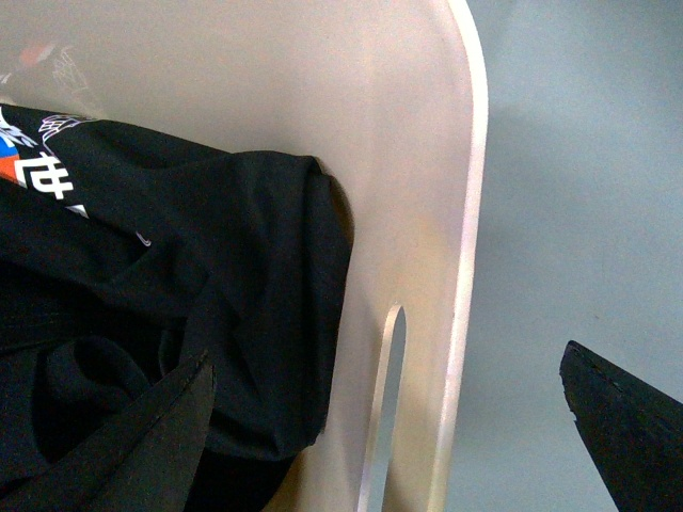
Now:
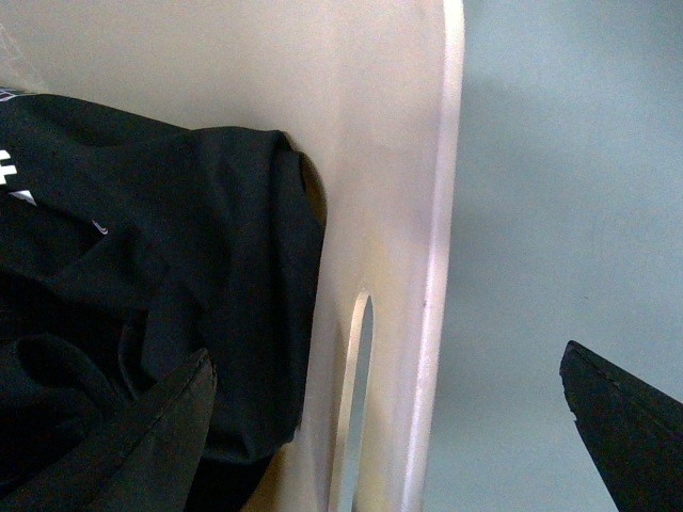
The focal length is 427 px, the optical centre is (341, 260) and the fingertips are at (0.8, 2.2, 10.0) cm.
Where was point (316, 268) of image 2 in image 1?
[342, 282]
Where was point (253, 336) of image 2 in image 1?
[285, 344]
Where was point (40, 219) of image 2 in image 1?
[91, 231]
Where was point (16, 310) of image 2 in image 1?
[70, 313]
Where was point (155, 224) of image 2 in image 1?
[196, 238]
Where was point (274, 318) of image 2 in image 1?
[304, 327]
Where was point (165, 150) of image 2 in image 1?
[209, 172]
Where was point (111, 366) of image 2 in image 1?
[152, 367]
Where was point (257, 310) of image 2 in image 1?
[289, 320]
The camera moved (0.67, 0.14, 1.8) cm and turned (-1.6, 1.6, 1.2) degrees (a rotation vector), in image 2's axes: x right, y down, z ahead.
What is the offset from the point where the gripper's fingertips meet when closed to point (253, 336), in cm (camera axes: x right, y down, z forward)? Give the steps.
Match in image 1: (285, 344)
Lens distortion: small
With the camera's turn undone = (285, 344) rotated by (1.6, -1.6, -1.2) degrees = (275, 333)
Disparity in x = 275 - 253 = 22 px
Pixels from centre = 275 - 341 = -66 px
Depth = (focal length * move right - pixels from centre * move ahead) / disparity = (427 * 0.67 - (-66) * 1.8) / 22 = (286.09 - (-118.8)) / 22 = 404.89 / 22 = 18.4 cm
Right of the camera = (x - centre x) * depth / focal length = (253 - 341) * 18.4 / 427 = -3.8 cm
Down from the camera = (y - centre y) * depth / focal length = (336 - 260) * 18.4 / 427 = 3.3 cm
Offset = (right, down, depth) - fingertips = (-3.8, 3.3, 18.4) - (0.8, 2.2, 10.0) = (-4.6, 1.1, 8.4) cm
Between the fingers? no
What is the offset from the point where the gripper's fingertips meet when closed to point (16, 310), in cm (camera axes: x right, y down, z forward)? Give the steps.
Match in image 1: (70, 313)
Lens distortion: small
With the camera's turn undone = (70, 313) rotated by (1.6, -1.6, -1.2) degrees = (55, 308)
Disparity in x = 55 - 16 = 39 px
Pixels from centre = 55 - 341 = -286 px
Depth = (focal length * move right - pixels from centre * move ahead) / disparity = (427 * 0.67 - (-286) * 1.8) / 39 = (286.09 - (-514.8)) / 39 = 800.89 / 39 = 20.5 cm
Right of the camera: about -15.9 cm
Down from the camera: about 2.4 cm
Offset = (right, down, depth) - fingertips = (-15.9, 2.4, 20.5) - (0.8, 2.2, 10.0) = (-16.7, 0.2, 10.5) cm
Between the fingers? no
